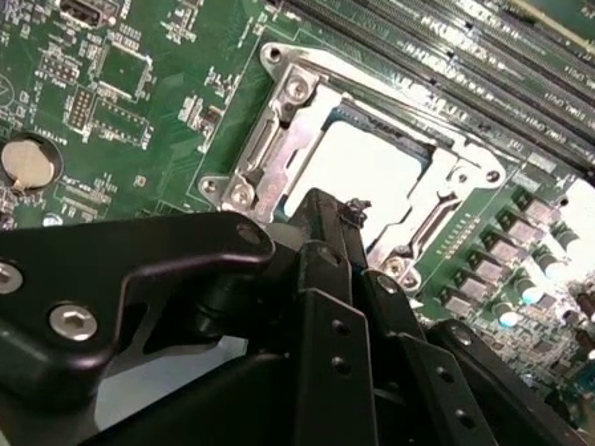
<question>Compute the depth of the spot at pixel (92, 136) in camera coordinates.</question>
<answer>Roughly 200 mm.</answer>
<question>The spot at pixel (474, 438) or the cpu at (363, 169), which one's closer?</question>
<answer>The spot at pixel (474, 438).</answer>
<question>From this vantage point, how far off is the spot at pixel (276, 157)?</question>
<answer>Roughly 195 mm.</answer>
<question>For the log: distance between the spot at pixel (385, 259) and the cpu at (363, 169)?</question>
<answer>Roughly 42 mm.</answer>
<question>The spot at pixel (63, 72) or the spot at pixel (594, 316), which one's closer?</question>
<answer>The spot at pixel (63, 72).</answer>
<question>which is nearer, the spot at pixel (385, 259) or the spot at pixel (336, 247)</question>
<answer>The spot at pixel (336, 247).</answer>
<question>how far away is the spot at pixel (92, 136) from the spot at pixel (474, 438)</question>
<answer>Roughly 174 mm.</answer>
